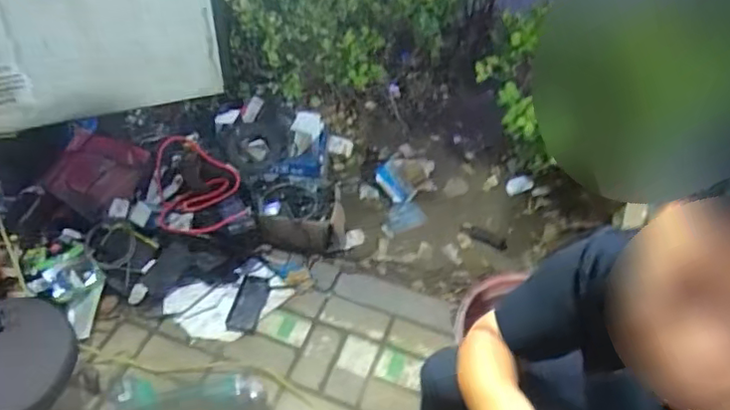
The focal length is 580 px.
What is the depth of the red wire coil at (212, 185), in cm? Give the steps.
Endpoints: (186, 137), (186, 235)
True span: about 29.9 cm
Span in pixels = 235 - 137 = 98 px
Distance = focal length * true span / span in pixels = 580 * 29.9 / 98 = 177.0 cm
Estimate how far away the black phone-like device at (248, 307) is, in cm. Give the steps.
Endpoints: (260, 277), (237, 332)
True span: about 17.0 cm
Span in pixels = sqrt((260 - 237)^2 + (332 - 277)^2) = 60 px
Distance = focal length * true span / span in pixels = 580 * 17.0 / 60 = 164.3 cm
